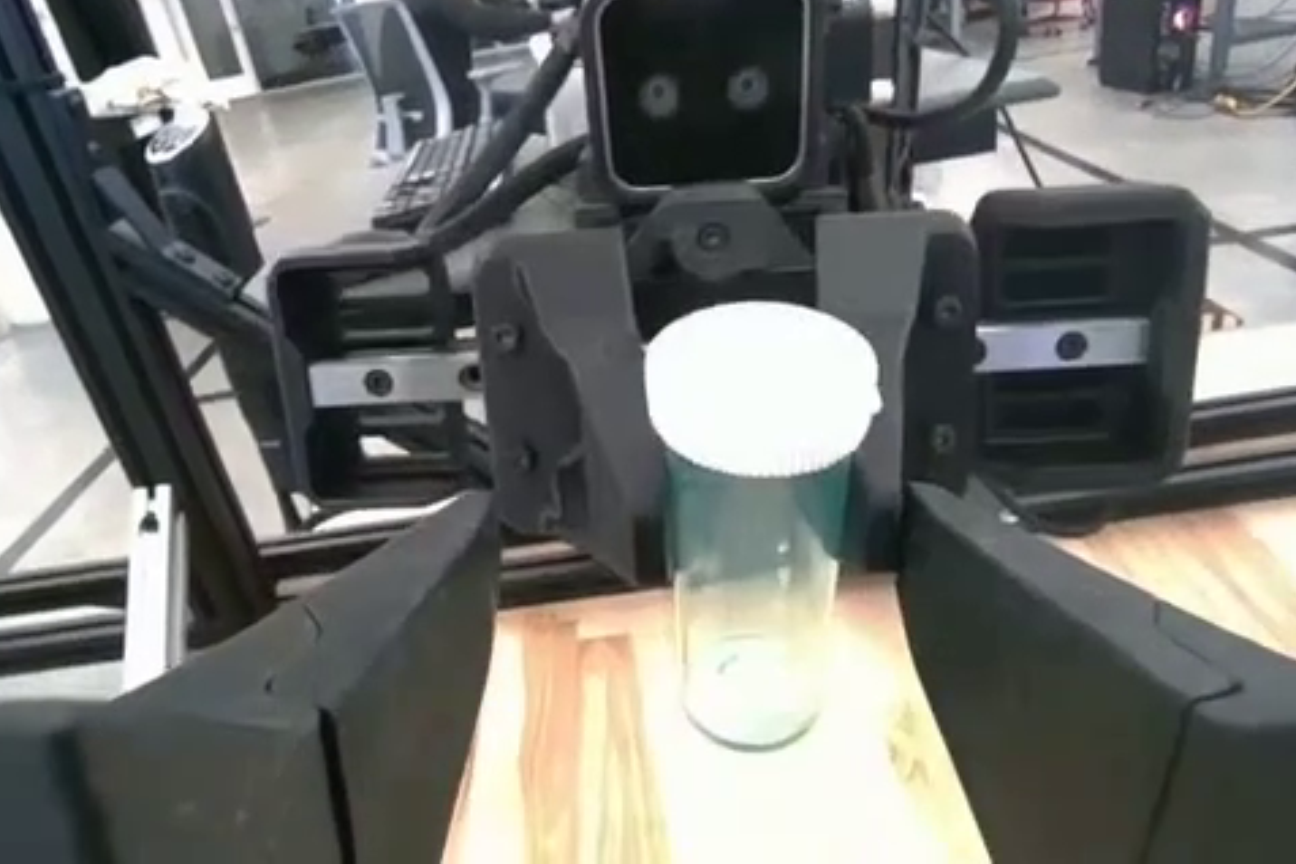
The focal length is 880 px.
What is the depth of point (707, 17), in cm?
17.1
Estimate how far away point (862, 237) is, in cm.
15.7
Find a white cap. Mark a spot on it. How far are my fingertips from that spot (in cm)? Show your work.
Where the fingertips would meet: at (703, 530), depth ≈ 10.9 cm
White cap: at (759, 370), depth ≈ 9.8 cm
Ahead = object depth - fingertip depth = 9.8 - 10.9 = -1.1 cm
Right of the fingertips ≈ 0.5 cm
Down from the fingertips ≈ -2.0 cm
Straight-line distance = sqrt(ahead^2 + right^2 + down^2) = sqrt((-1.1)^2 + 0.5^2 + (-2.0)^2) = 2.3 cm
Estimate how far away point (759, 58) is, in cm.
17.4
